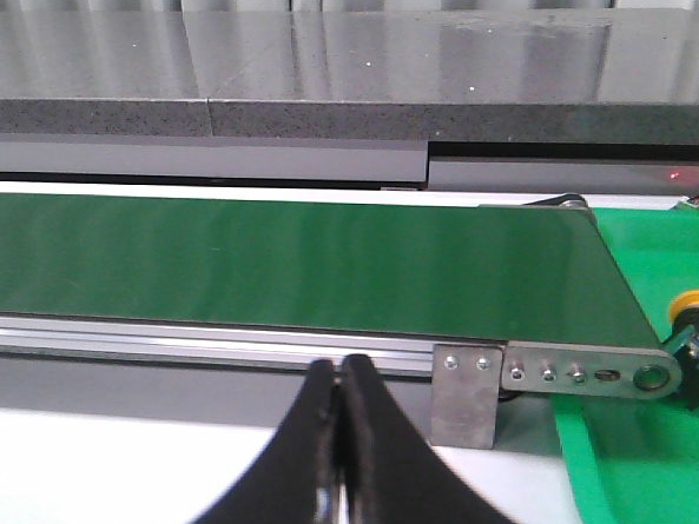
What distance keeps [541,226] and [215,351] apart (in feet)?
0.743

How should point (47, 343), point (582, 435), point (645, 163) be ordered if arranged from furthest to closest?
point (645, 163)
point (47, 343)
point (582, 435)

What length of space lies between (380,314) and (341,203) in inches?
5.35

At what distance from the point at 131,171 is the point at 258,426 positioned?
0.388 metres

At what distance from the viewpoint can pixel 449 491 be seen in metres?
0.071

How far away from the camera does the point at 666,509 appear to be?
0.287m

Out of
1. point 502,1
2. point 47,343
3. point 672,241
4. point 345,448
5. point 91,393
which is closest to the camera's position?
point 345,448

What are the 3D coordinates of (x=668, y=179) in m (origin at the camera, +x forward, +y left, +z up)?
(0.581, -0.314, 0.081)

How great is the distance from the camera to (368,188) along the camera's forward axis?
0.619 metres

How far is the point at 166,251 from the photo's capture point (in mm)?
368

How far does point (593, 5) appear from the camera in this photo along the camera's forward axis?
1.065 meters

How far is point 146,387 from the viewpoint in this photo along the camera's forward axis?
364 mm

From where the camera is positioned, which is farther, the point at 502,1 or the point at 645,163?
the point at 502,1

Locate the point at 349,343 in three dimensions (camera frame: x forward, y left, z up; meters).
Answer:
(0.300, 0.000, -0.042)

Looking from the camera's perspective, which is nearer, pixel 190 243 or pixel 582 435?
pixel 582 435

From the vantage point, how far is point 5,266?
35.4 cm

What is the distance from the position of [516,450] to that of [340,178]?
0.360 metres

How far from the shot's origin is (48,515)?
0.289 m

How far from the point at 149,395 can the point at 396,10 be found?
948 mm

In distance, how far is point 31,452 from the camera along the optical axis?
32.2 centimetres

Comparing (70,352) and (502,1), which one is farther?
(502,1)

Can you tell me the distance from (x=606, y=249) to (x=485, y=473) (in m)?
0.159

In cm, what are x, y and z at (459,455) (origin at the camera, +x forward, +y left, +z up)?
(32.0, -5.9, -10.4)
